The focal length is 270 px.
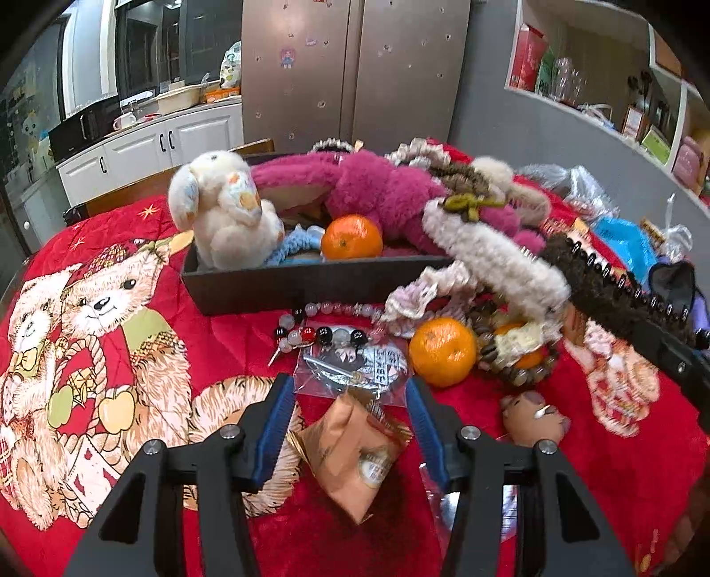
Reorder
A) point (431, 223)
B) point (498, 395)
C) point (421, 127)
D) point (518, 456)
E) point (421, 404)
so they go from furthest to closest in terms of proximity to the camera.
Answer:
point (421, 127), point (431, 223), point (498, 395), point (421, 404), point (518, 456)

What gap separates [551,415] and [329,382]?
0.419ft

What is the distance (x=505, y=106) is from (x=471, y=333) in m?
1.107

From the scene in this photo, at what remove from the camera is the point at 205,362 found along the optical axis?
0.149m

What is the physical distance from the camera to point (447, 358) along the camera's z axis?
137 mm

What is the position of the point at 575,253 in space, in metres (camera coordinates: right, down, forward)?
(0.130, -0.030, 0.114)

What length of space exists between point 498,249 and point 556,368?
0.366 ft

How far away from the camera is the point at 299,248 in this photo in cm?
20.4

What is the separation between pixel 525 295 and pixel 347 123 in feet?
3.584

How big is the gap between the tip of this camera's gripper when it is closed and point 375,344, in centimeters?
3.6

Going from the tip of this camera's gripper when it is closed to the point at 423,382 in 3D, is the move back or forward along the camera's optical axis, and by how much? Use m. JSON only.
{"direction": "back", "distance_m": 0.021}

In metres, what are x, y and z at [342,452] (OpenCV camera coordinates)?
(-0.003, 0.059, 0.099)

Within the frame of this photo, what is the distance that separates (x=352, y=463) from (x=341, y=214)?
6.67 inches

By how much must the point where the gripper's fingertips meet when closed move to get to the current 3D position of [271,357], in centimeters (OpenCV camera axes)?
(-4.6, -0.4, 2.7)

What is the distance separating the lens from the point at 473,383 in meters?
0.153

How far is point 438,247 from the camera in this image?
0.194 metres

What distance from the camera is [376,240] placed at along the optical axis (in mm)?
165

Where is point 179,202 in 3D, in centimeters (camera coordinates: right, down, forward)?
(-9.4, -5.8, 12.2)

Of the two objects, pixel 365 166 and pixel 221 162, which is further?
pixel 365 166

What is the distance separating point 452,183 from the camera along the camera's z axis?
0.210m

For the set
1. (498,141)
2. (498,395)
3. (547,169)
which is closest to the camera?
(498,395)

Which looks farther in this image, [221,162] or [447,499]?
[221,162]

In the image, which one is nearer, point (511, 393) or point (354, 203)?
point (511, 393)

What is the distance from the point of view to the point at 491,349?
0.136 m

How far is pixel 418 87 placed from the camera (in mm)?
833

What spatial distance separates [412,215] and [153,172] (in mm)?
1654

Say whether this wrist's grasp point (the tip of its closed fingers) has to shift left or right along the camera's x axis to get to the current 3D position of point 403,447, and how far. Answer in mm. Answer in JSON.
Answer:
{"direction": "right", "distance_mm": 27}
